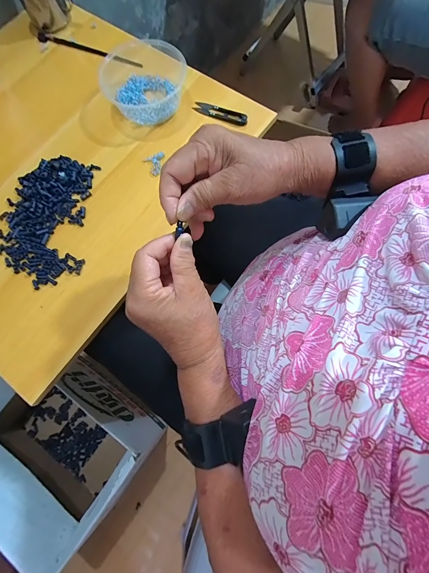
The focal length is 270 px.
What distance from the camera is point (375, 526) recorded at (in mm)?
122

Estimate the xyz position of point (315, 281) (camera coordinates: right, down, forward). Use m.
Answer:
(0.085, -0.005, 0.226)

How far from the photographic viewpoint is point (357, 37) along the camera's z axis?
0.686 metres

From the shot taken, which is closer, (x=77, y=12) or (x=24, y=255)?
(x=24, y=255)

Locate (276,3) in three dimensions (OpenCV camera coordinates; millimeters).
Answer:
(283, -1284, 1222)

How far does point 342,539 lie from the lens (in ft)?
0.435

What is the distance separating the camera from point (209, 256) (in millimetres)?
492

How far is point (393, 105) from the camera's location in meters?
1.108

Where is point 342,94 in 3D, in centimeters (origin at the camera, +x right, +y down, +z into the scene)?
(50.6, -75.6, 106.0)

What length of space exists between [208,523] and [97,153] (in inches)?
20.75

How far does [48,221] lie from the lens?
1.409 feet

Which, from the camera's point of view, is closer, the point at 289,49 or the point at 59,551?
the point at 59,551

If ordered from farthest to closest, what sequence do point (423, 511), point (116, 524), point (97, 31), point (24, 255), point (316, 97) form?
point (316, 97) → point (116, 524) → point (97, 31) → point (24, 255) → point (423, 511)

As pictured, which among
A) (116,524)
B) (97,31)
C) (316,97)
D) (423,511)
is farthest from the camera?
(316,97)

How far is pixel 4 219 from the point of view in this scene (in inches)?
17.16

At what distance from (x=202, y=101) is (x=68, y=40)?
0.315 m

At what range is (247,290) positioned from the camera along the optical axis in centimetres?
30.8

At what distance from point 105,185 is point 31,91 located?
30.1 cm

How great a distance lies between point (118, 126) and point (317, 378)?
51.3 cm

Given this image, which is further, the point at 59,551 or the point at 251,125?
the point at 59,551

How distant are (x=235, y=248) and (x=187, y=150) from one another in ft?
0.908

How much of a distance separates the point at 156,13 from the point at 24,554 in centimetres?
138.4

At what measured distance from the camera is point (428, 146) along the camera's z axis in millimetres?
234
